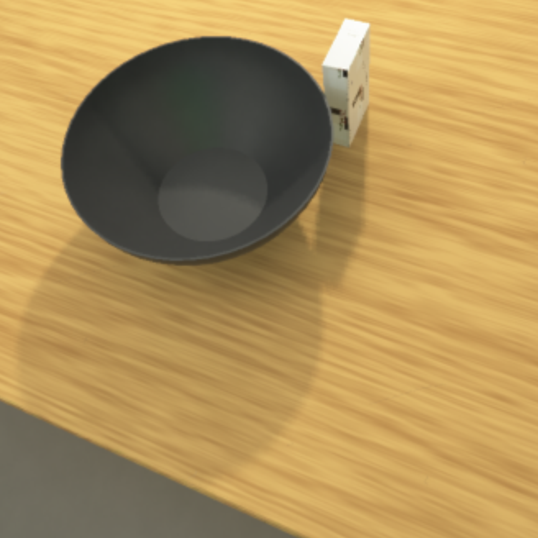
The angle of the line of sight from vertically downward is 27 degrees.
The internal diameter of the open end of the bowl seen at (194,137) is 0.25 m.
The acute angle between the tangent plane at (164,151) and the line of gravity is 47 degrees.
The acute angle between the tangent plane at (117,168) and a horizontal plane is 49 degrees.
